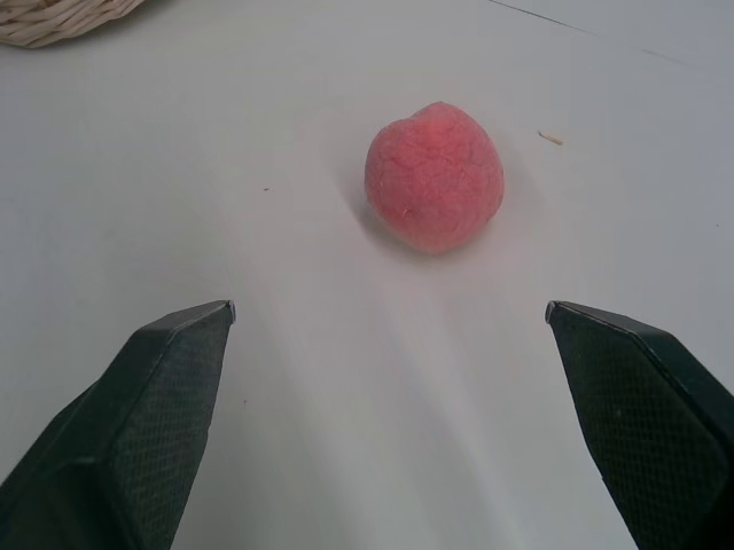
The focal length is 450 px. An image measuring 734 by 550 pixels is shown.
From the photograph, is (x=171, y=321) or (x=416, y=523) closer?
(x=171, y=321)

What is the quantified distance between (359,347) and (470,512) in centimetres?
8.0

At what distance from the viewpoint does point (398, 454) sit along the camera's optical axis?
0.598ft

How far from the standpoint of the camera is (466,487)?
0.17 m

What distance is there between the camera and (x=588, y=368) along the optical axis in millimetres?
85

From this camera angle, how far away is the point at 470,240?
0.756ft

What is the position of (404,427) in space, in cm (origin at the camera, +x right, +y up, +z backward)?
(1.9, -6.4, -18.7)

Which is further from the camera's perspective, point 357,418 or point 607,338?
point 357,418

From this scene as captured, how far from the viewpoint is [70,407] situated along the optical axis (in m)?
0.06

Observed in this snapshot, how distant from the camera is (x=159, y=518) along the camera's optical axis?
0.07m

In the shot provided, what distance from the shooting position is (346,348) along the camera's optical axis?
206 mm

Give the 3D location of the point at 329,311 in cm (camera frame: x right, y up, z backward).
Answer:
(-1.4, -1.8, -21.6)

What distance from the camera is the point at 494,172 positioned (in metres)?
0.20

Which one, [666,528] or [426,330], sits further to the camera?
[426,330]

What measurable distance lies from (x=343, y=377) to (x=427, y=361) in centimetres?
3.8

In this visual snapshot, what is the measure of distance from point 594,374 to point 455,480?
0.368ft

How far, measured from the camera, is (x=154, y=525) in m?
0.06

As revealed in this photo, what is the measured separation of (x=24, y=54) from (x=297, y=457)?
0.34 meters

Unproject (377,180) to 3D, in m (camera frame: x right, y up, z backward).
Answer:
(0.009, 0.042, -0.202)

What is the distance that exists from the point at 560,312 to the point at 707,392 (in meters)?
0.04

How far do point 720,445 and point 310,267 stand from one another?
18.8cm
